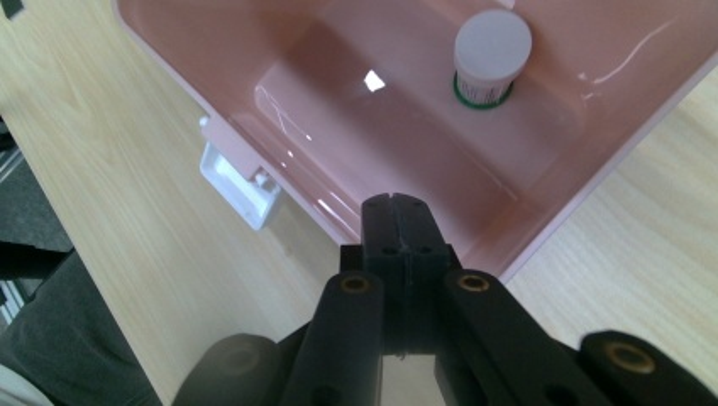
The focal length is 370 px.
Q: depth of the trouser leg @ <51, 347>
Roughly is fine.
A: ~38 cm
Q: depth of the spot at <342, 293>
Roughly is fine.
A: ~7 cm
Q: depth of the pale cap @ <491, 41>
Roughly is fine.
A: ~20 cm
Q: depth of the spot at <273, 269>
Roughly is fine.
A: ~27 cm
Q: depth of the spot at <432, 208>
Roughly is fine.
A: ~25 cm
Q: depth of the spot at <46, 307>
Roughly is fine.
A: ~39 cm
